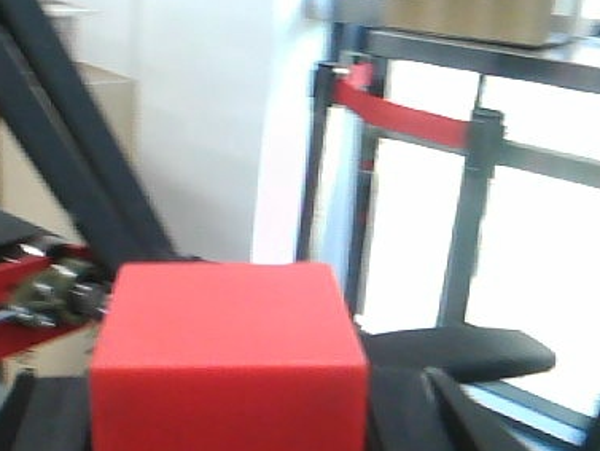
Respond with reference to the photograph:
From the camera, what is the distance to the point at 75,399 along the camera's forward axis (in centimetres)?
10.6

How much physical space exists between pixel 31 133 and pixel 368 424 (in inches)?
24.08

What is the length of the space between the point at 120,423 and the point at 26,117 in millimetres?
624

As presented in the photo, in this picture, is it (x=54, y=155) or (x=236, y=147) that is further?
(x=236, y=147)

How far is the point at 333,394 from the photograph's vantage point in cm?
9.2

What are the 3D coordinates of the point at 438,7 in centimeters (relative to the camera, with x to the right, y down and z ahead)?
(21.9, -34.8, 127.6)

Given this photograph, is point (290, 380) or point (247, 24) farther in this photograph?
point (247, 24)

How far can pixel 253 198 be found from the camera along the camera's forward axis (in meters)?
1.861

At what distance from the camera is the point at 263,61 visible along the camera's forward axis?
1757 mm

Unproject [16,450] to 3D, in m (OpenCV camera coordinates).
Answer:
(-0.033, 0.026, 0.089)

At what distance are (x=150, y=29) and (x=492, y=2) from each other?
3.119ft

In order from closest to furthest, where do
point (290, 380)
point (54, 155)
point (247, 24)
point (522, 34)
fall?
point (290, 380)
point (54, 155)
point (522, 34)
point (247, 24)

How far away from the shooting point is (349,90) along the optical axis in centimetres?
142.4

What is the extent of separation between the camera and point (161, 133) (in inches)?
77.58

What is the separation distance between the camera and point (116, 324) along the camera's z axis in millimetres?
97

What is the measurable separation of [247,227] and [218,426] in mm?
1808

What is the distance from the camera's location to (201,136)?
1903 mm

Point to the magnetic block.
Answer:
(226, 421)
